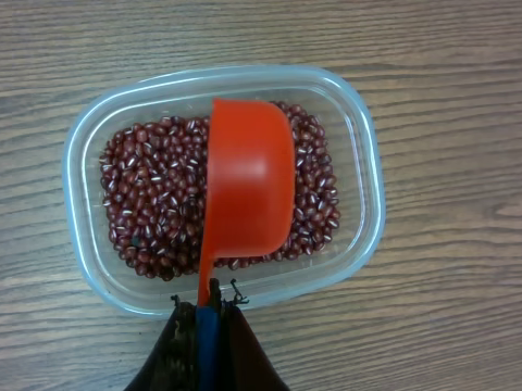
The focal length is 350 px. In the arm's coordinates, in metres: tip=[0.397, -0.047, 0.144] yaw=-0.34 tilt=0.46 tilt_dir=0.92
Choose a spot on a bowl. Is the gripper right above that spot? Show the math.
Bowl: at (175, 93)
Spot straight below the gripper: (190, 255)
Gap right in the image ≈ -0.010 m
Gap up in the image ≈ 0.085 m
Image right, in the arm's axes = (cos(yaw), sin(yaw)) = (cos(-0.34), sin(-0.34)) = (0.943, -0.333)
Image up, in the arm's axes = (-sin(yaw), cos(yaw)) = (0.333, 0.943)
Move = gap right × image right + gap up × image up = -0.010 × (0.943, -0.333) + 0.085 × (0.333, 0.943) = (0.019, 0.083) m
Goal = tip + move = (0.397, -0.047) + (0.019, 0.083) = (0.416, 0.036) m
Length of the move = √(0.019² + 0.083²) = 0.085 m
Lined up (within 0.02 m)? 0.085 ≥ 0.02, so no
